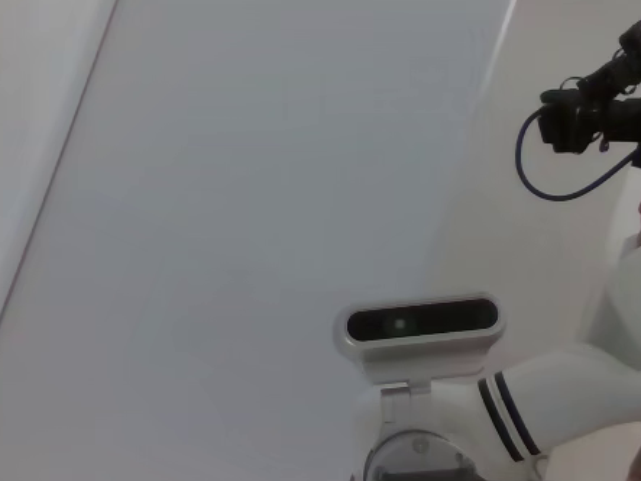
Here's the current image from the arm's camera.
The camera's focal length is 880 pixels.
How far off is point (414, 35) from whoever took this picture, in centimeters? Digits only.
84.8
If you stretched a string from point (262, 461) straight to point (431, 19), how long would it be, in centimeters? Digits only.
44.9
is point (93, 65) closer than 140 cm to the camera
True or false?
True
